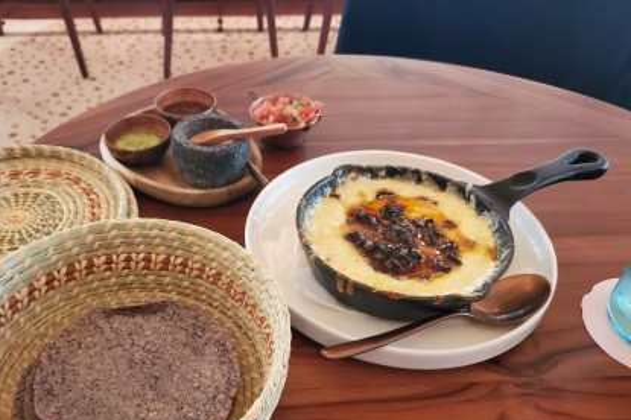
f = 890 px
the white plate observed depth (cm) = 69
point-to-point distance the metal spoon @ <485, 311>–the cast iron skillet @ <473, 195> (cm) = 12
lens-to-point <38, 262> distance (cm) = 64
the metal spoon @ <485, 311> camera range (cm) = 69
